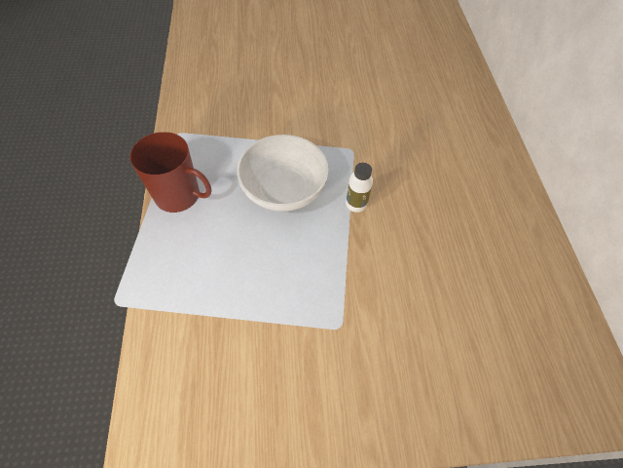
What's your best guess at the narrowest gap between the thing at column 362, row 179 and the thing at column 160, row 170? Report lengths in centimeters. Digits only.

25

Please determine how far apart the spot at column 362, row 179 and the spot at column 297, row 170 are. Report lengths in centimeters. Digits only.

17

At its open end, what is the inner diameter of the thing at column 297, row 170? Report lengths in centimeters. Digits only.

16

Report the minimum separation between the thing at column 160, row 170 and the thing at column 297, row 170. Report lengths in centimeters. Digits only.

5

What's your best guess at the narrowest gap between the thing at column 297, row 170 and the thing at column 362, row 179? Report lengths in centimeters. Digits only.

4

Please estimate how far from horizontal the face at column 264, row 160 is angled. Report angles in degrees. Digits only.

47

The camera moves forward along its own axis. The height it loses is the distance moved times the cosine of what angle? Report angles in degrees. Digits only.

31

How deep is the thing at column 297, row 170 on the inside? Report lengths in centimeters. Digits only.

6

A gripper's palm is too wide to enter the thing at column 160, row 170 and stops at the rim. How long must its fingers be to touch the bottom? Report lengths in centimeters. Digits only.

11

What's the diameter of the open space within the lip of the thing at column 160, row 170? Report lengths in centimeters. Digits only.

10

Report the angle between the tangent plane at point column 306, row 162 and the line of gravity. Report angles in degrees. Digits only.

43

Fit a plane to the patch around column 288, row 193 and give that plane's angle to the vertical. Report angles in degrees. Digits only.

90

